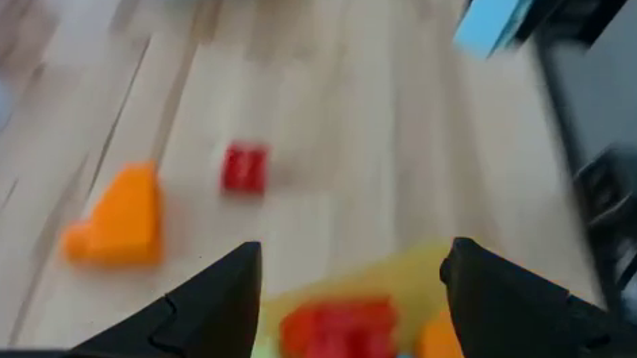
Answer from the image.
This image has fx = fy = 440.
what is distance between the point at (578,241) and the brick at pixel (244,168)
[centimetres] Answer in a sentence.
The vector from the point at (578,241) to the brick at pixel (244,168) has a length of 25.1 centimetres.
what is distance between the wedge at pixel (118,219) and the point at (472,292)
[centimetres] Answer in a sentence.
The vector from the wedge at pixel (118,219) to the point at (472,292) has a length of 24.0 centimetres.
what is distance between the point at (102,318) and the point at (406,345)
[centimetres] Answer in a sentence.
The vector from the point at (102,318) to the point at (406,345) has a length of 18.9 centimetres.
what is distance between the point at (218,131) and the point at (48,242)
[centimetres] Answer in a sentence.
The vector from the point at (218,131) to the point at (48,242) has a length of 14.3 centimetres.
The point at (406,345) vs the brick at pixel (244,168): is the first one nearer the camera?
Yes.
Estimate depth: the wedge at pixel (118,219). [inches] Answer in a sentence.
The distance from the camera to the wedge at pixel (118,219) is 10.7 inches.
